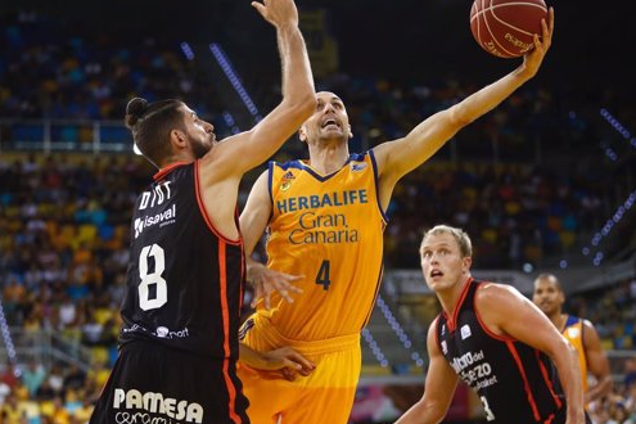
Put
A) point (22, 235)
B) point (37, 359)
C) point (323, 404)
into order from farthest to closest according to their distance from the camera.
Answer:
1. point (22, 235)
2. point (37, 359)
3. point (323, 404)

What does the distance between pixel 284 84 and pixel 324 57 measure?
22.0 meters

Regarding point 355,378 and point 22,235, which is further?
point 22,235

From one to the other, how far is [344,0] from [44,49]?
670 centimetres

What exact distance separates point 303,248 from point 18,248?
16.1 meters

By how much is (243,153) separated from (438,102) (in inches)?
937

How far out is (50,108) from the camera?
25141 millimetres

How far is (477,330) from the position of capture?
6.20m

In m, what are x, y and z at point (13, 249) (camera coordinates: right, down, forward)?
(-5.30, 0.66, 21.21)

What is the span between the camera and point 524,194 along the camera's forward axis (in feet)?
83.2

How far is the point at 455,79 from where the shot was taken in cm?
2918

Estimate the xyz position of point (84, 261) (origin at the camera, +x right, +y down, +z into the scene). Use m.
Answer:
(-4.05, 0.86, 21.09)

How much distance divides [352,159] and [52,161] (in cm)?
1776

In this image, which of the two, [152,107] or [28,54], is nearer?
[152,107]

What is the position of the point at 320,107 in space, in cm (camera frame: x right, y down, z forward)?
(1, -53, 616)

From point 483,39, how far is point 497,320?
1408mm

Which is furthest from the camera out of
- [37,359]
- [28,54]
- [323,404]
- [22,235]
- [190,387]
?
[28,54]

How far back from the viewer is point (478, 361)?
20.4 ft

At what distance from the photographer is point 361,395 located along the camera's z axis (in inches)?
751

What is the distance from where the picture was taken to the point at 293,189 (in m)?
6.00

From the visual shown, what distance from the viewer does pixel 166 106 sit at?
492 centimetres

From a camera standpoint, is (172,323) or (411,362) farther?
(411,362)

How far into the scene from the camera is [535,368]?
20.3ft
